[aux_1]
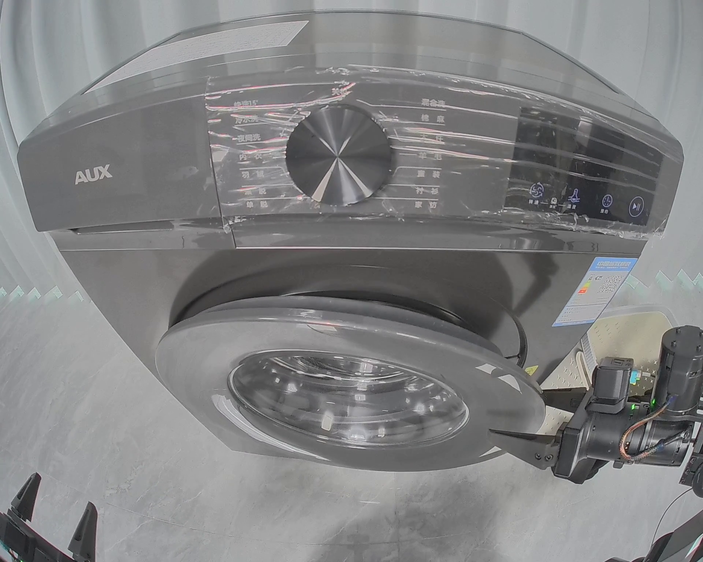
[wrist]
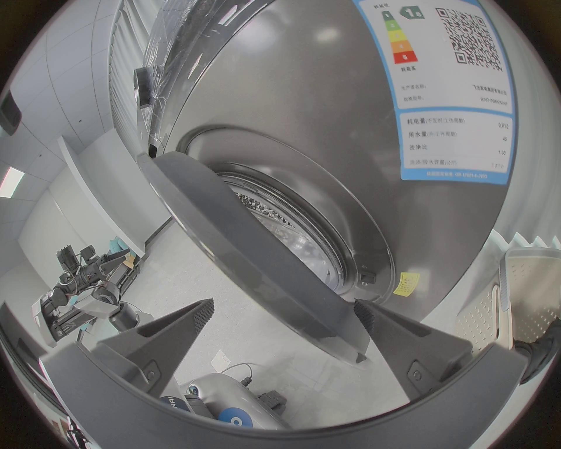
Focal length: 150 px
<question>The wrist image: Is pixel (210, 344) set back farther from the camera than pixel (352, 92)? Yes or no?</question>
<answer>Yes</answer>
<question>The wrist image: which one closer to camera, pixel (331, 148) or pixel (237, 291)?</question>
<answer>Pixel (331, 148)</answer>
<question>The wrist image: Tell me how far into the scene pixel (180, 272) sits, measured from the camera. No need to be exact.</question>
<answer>Approximately 130 cm</answer>
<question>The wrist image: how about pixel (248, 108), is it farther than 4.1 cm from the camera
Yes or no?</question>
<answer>Yes</answer>
